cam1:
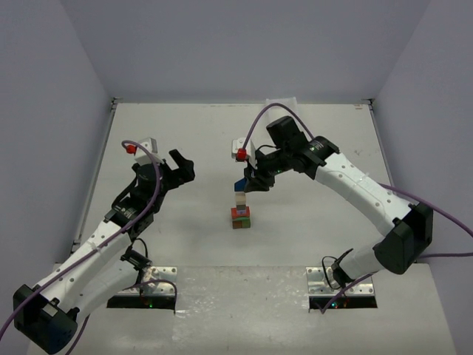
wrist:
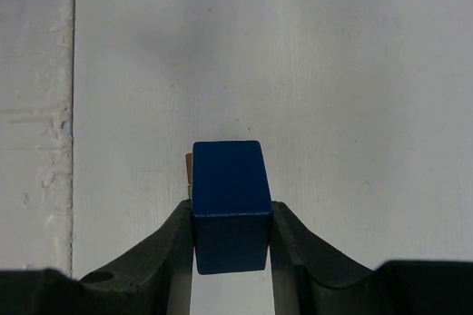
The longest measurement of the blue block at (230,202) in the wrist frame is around 2.2 inches.
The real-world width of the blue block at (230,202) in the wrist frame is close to 1.2 inches.
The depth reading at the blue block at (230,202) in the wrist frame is 5.2 inches.
